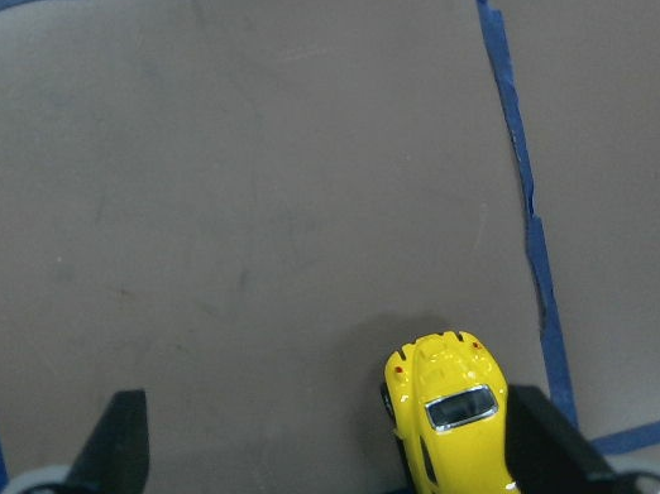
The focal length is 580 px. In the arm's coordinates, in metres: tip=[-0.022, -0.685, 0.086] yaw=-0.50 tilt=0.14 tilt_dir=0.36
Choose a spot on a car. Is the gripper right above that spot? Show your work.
Car: pixel (444, 387)
Where the gripper would land: (291, 333)
Error right in the picture ≈ 0.055 m
Error up in the picture ≈ -0.015 m
Picture right, in the arm's axes = (cos(yaw), sin(yaw)) = (cos(-0.50), sin(-0.50)) = (0.878, -0.479)
Picture up, in the arm's axes = (-sin(yaw), cos(yaw)) = (0.479, 0.878)
Move = error right * picture right + error up * picture up = 0.055 * (0.878, -0.479) + (-0.015) * (0.479, 0.878) = (0.041, -0.040) m
Goal = tip + move = (-0.022, -0.685) + (0.041, -0.040) = (0.019, -0.725) m
Distance to move = sqrt(0.041^2 + (-0.040)^2) = 0.057 m
Lined up (within 0.02 m)? 0.057 >= 0.02, so no
